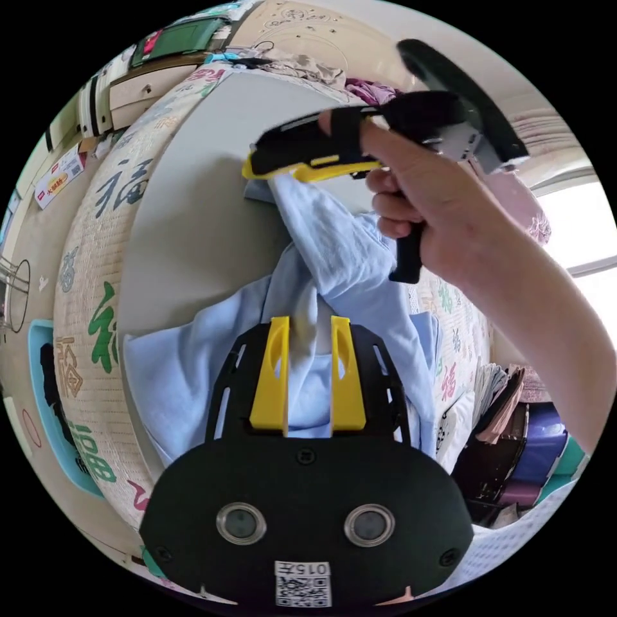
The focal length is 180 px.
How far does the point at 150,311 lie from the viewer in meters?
0.142

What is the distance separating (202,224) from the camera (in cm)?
17.7

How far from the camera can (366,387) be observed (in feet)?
0.244

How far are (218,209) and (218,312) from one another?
135 millimetres

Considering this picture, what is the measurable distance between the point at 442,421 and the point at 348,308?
0.539 metres

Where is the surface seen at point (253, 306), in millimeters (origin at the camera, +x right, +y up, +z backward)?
(-60, 9, -184)

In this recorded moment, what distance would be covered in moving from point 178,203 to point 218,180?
0.216ft

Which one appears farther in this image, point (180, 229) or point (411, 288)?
point (411, 288)

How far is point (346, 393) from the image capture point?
7.2 cm

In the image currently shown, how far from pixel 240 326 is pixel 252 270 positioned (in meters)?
0.069

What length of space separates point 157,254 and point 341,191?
1.066ft

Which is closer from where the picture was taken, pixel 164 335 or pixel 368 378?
pixel 368 378

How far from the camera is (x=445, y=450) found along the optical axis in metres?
0.389

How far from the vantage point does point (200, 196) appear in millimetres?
176

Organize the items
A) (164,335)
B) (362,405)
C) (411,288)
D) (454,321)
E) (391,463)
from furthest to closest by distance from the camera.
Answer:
(454,321), (411,288), (164,335), (362,405), (391,463)

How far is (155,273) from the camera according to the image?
14.7 centimetres

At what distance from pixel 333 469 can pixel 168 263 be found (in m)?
0.222

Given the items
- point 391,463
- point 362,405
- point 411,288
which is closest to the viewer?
point 391,463

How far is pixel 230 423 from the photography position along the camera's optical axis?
0.059 m

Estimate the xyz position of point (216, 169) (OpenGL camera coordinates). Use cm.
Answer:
(-13.5, 20.8, -18.8)

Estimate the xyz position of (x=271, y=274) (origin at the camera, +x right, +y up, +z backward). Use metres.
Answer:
(-0.047, 0.049, -0.210)

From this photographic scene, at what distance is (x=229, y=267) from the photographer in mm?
189

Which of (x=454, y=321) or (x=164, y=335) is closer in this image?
(x=164, y=335)
